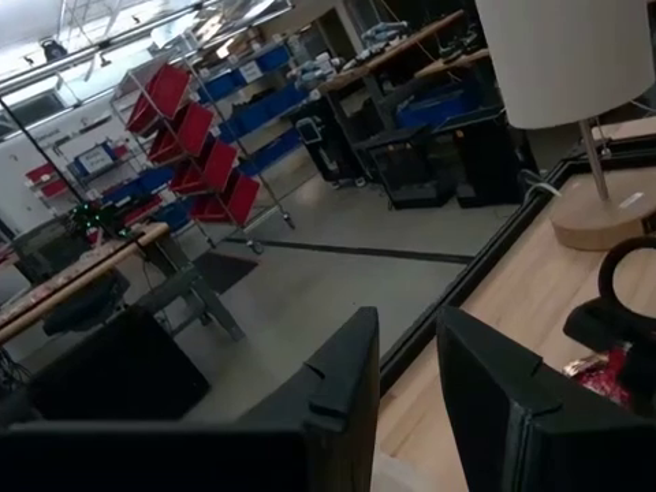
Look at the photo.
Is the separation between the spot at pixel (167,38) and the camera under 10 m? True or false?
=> True
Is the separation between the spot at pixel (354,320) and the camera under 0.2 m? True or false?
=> True
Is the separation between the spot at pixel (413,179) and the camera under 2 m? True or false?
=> False
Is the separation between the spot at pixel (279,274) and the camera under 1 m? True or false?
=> False
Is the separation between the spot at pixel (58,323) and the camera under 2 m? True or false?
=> False
